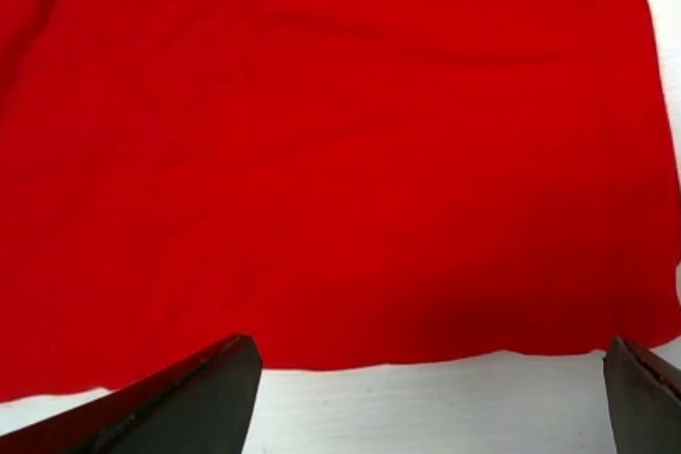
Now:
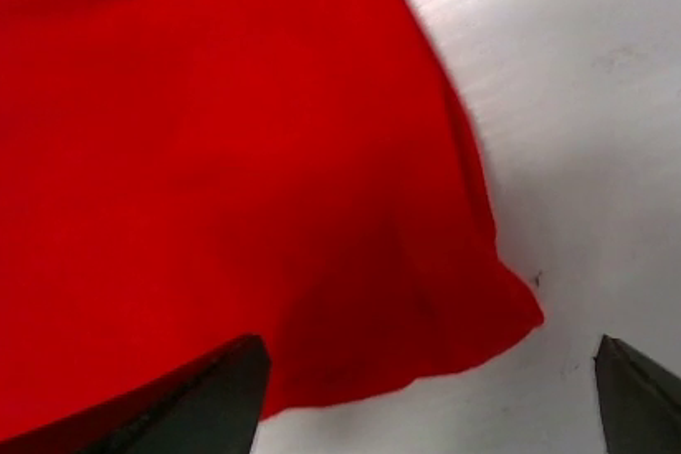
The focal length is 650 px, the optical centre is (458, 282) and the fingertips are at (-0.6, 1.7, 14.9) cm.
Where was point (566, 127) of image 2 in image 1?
out of view
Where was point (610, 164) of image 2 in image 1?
out of view
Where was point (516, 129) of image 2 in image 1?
out of view
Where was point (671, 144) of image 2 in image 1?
out of view
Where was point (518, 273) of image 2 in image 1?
[678, 294]
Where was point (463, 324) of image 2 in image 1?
[635, 319]
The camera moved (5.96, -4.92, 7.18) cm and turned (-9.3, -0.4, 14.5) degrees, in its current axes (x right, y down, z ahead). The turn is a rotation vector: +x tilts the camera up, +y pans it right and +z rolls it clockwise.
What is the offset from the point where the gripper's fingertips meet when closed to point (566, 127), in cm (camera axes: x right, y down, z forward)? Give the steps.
In image 1: out of view, so can't triangulate
Depth: about 14.0 cm
Right of the camera = (x - centre x) * depth / focal length = (566 - 458) * 14.0 / 650 = 2.3 cm
Down from the camera = (y - centre y) * depth / focal length = (127 - 282) * 14.0 / 650 = -3.3 cm
Offset = (right, down, depth) - fingertips = (2.3, -3.3, 14.0) - (-0.6, 1.7, 14.9) = (2.9, -5.0, -0.9) cm
Between the fingers? no
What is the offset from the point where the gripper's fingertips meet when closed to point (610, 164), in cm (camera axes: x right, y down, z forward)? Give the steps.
In image 1: out of view, so can't triangulate
Depth: about 14.4 cm
Right of the camera = (x - centre x) * depth / focal length = (610 - 458) * 14.4 / 650 = 3.4 cm
Down from the camera = (y - centre y) * depth / focal length = (164 - 282) * 14.4 / 650 = -2.6 cm
Offset = (right, down, depth) - fingertips = (3.4, -2.6, 14.4) - (-0.6, 1.7, 14.9) = (4.0, -4.3, -0.5) cm
Between the fingers? no
